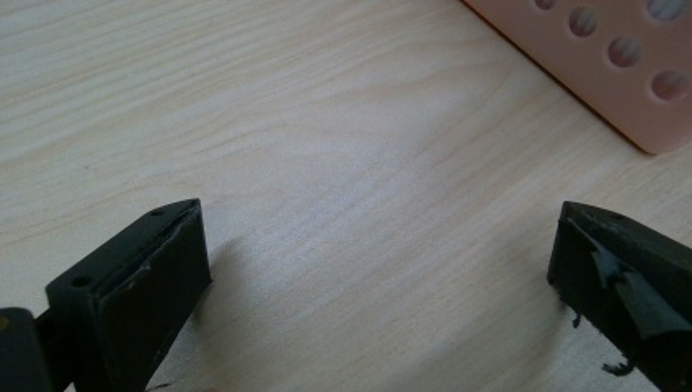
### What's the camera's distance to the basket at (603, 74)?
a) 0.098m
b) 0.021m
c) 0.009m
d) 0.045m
a

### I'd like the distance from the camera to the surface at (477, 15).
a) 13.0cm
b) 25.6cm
a

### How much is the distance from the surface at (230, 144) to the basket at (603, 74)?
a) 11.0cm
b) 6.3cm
a

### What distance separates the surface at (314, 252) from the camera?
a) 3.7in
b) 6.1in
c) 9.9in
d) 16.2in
a

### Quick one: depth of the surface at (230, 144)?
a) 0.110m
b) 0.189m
a

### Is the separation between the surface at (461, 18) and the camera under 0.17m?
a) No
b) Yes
b

